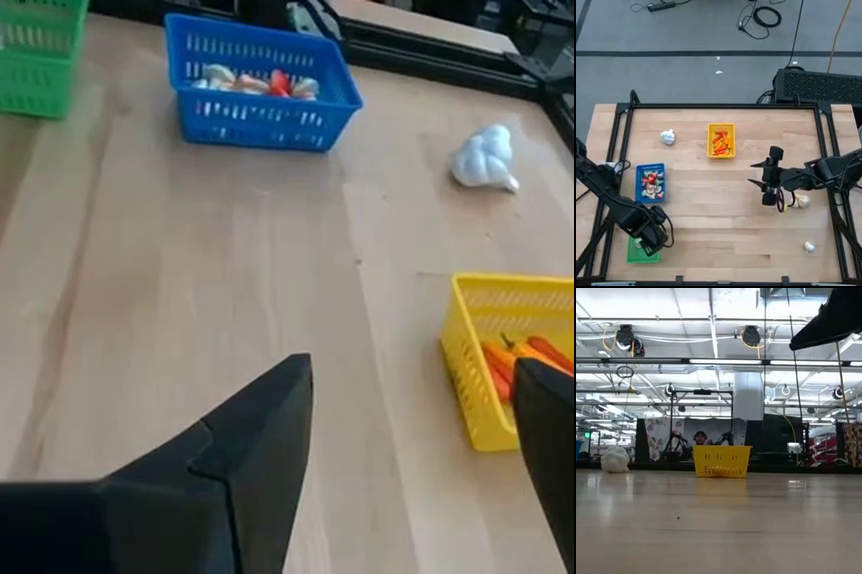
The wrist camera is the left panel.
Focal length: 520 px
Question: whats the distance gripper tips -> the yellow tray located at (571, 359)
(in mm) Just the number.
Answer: 324

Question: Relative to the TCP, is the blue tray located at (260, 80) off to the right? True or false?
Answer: False.

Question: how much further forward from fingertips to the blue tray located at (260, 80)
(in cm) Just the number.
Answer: 41.5

